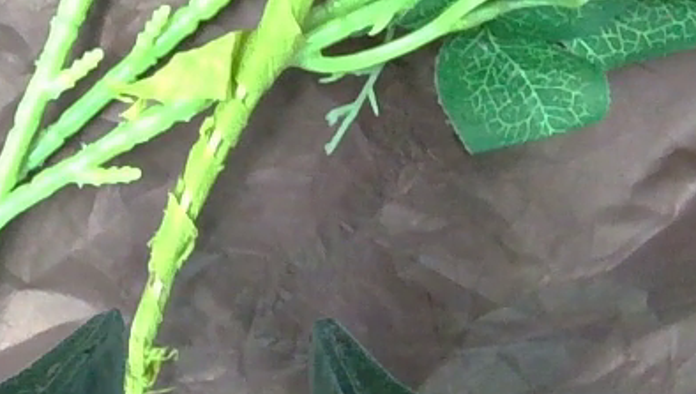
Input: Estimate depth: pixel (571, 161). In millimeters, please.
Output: Pixel (571, 161) sits about 187 mm away.
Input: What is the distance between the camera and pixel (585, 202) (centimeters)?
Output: Close to 18.9 cm.
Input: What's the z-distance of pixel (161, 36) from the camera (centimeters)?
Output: Somewhere near 15.6 cm.
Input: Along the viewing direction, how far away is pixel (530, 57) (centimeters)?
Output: About 16.2 cm.
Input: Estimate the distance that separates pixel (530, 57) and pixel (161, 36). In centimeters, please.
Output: It comes to 7.5 cm.
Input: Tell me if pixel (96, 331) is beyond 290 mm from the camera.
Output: no
